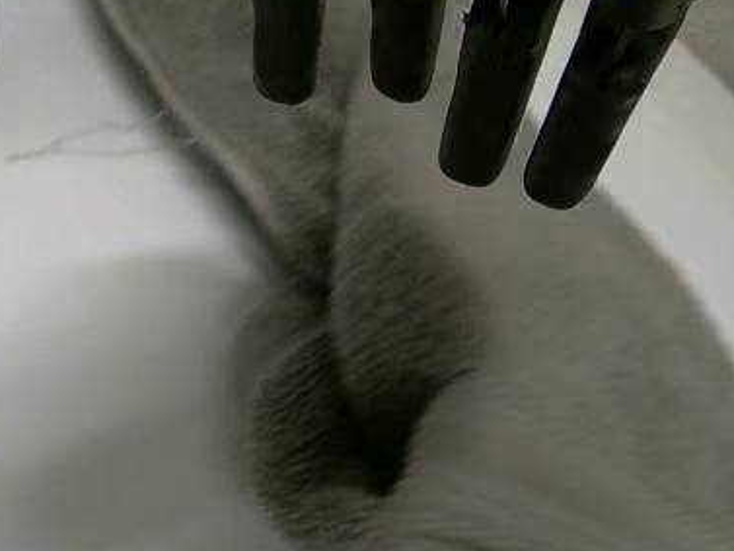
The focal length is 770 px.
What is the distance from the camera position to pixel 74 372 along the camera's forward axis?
269 mm

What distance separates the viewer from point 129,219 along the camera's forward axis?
1.033 ft

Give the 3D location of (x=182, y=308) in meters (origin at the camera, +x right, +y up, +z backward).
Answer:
(-0.074, -0.013, -0.302)

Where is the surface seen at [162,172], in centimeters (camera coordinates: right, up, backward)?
(-9.0, 4.6, -33.5)

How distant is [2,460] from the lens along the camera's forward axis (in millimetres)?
240

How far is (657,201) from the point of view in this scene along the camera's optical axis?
20.54 inches

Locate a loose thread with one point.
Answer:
[51,148]

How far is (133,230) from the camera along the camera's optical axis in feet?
1.025

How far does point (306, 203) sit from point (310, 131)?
0.122 feet

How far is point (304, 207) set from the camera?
13.30 inches

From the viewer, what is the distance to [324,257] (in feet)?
1.085

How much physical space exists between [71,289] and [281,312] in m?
0.086

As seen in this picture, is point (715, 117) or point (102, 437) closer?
point (102, 437)

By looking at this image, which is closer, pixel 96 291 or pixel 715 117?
pixel 96 291

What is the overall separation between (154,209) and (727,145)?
1.528 ft

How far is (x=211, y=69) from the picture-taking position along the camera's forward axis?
0.361 metres

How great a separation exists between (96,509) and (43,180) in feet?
0.459
